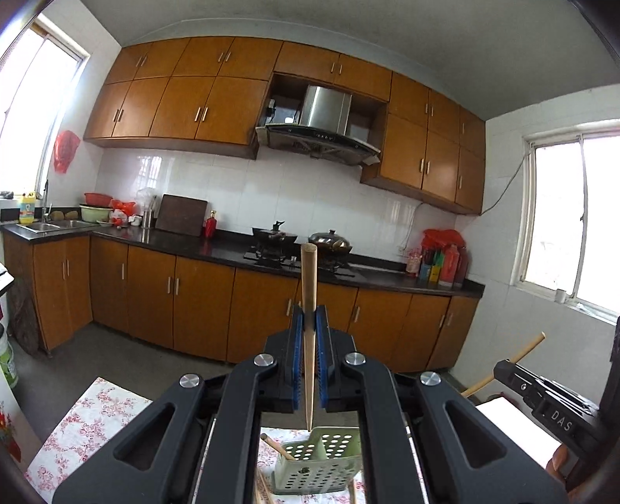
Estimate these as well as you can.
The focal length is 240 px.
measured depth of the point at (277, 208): 1914 mm
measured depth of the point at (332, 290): 1464 mm
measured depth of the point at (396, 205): 2065 mm
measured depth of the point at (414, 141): 1621 mm
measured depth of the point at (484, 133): 1714 mm
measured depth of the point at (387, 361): 1619 mm
